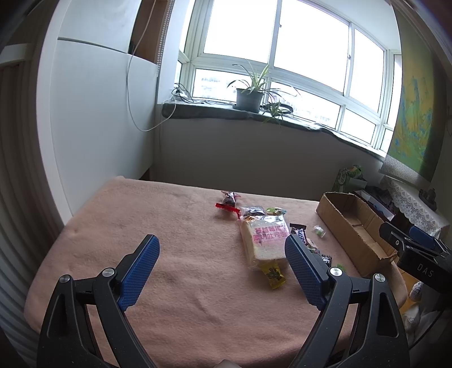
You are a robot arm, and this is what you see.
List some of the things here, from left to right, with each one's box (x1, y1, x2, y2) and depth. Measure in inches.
1. red snack packet: [215, 191, 240, 219]; 15.6 in
2. potted green plant: [227, 61, 271, 113]; 30.8 in
3. packaged bread: [240, 207, 290, 270]; 11.8 in
4. yellow snack packet: [259, 262, 286, 289]; 9.8 in
5. potted green plant: [263, 95, 294, 125]; 26.6 in
6. clear plastic snack packet: [313, 225, 326, 238]; 14.6 in
7. cardboard box: [316, 192, 397, 277]; 15.8 in

